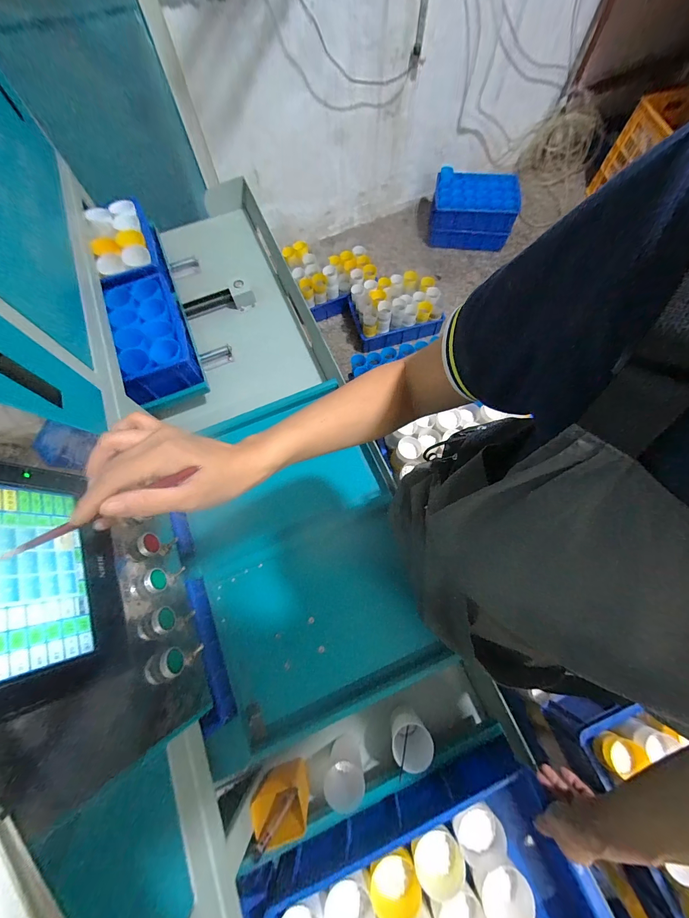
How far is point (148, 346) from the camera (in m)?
0.70
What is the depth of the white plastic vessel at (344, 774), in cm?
54.6
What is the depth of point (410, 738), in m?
0.50
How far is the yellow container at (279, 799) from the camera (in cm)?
52.7
